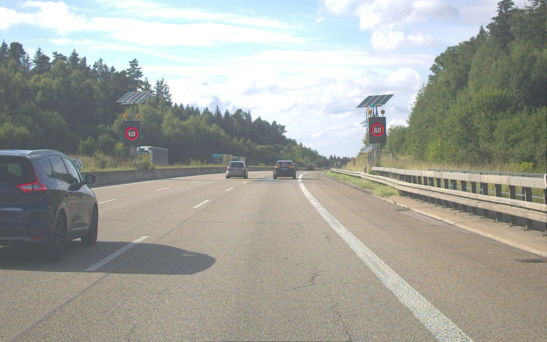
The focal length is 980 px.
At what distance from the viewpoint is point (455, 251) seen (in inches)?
660

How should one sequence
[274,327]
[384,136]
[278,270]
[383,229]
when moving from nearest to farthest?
[274,327] → [278,270] → [383,229] → [384,136]

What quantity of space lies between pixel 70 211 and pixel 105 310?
4.58 metres

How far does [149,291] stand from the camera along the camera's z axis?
11391mm

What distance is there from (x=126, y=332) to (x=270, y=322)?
1471mm

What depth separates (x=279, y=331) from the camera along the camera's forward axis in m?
8.64

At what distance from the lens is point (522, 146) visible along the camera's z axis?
7978 centimetres

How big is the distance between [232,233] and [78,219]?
19.2ft

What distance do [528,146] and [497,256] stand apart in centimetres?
6629

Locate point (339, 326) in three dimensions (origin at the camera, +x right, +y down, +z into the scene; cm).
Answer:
(63, 147, 909)

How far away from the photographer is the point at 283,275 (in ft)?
42.9

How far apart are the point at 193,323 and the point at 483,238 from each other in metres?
11.7

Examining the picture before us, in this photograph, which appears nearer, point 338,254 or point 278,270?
point 278,270

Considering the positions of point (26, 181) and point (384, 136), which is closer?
point (26, 181)

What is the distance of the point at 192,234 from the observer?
19869 millimetres

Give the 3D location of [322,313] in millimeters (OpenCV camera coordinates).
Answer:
(505, 1447, 9751)

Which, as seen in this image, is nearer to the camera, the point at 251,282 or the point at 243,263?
the point at 251,282

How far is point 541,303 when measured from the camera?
10741 mm

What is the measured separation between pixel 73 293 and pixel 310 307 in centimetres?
285

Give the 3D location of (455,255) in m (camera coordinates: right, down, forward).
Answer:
(3.03, 1.44, 16.08)

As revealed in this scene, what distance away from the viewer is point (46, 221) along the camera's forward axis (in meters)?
13.2

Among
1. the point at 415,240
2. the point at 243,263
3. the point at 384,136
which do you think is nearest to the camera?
the point at 243,263

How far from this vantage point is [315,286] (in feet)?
38.5
